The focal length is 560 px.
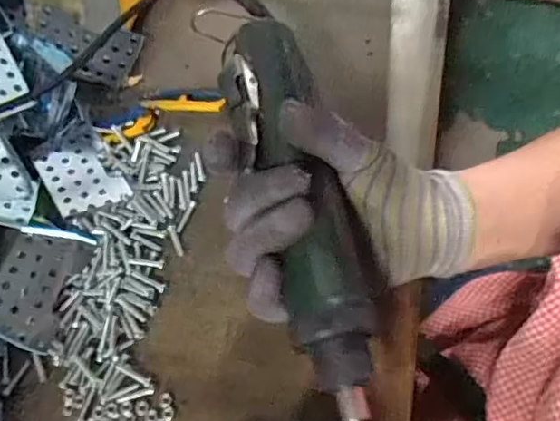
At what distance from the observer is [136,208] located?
36.4cm

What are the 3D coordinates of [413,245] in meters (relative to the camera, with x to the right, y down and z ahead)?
(0.073, 0.019, 0.299)

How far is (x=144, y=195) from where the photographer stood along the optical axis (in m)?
0.37

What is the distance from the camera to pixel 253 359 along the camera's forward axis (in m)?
0.32

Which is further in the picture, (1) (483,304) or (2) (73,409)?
(1) (483,304)

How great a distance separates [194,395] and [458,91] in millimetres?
1044

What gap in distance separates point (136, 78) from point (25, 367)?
0.684 feet

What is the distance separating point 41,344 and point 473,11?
1160 millimetres

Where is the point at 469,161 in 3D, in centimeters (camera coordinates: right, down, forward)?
(41.4, -10.5, 119.8)

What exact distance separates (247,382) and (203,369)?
0.03 m

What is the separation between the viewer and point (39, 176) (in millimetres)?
367

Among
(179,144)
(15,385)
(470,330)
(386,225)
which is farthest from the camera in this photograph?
(470,330)

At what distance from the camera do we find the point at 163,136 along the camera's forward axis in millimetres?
387

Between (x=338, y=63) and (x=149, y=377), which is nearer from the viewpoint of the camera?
(x=149, y=377)

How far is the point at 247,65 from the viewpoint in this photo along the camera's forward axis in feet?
0.96

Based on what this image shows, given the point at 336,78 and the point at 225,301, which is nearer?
the point at 225,301

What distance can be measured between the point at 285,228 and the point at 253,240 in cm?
1.8

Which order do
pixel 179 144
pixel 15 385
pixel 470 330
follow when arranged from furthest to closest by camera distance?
pixel 470 330
pixel 179 144
pixel 15 385

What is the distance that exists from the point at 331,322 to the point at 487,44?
114.0 cm

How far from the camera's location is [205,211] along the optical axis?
0.36m

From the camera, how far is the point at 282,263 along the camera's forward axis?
26.0 cm

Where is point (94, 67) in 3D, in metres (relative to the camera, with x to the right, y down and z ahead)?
(-0.128, -0.098, 0.401)

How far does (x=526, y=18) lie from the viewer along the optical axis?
4.011 feet
